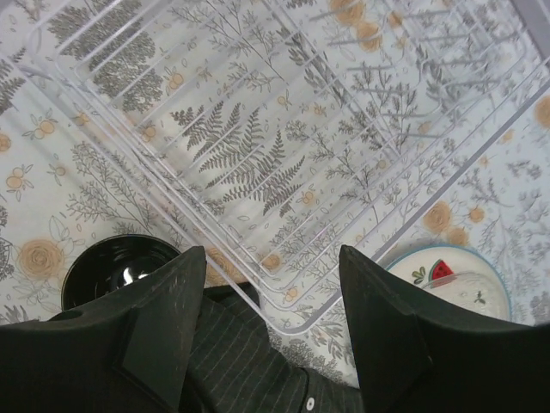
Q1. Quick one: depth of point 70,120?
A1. 12.7 in

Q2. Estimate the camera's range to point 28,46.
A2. 12.3 in

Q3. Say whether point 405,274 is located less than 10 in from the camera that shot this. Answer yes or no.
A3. No

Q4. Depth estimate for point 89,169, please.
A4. 13.0 in

